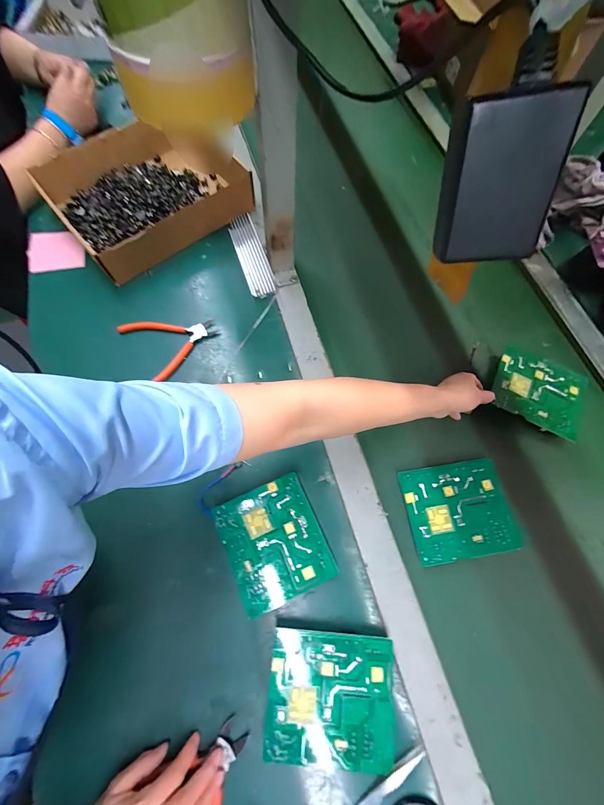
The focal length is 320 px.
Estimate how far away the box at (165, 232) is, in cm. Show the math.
Opposite edges: (81, 245), (234, 158)
Physical span ≈ 30.7 cm
Span in the image = √((234 − 81)² + (245 − 158)²) = 176 px
Depth = focal length × physical span / span in the image = 320 × 30.7 / 176 = 55.8 cm
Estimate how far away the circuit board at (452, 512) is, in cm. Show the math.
Opposite edges: (408, 521), (507, 502)
Physical span ≈ 13.1 cm
Span in the image = √((507 − 408)² + (521 − 502)²) = 101 px
Depth = focal length × physical span / span in the image = 320 × 13.1 / 101 = 41.5 cm
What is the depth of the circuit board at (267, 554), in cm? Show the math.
Opposite edges: (237, 497), (286, 605)
Physical span ≈ 14.8 cm
Span in the image = √((286 − 237)² + (605 − 497)²) = 119 px
Depth = focal length × physical span / span in the image = 320 × 14.8 / 119 = 39.8 cm
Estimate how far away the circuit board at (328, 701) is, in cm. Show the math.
Opposite edges: (325, 631), (325, 768)
Physical span ≈ 14.9 cm
Span in the image = 768 − 631 = 137 px
Depth = focal length × physical span / span in the image = 320 × 14.9 / 137 = 34.8 cm
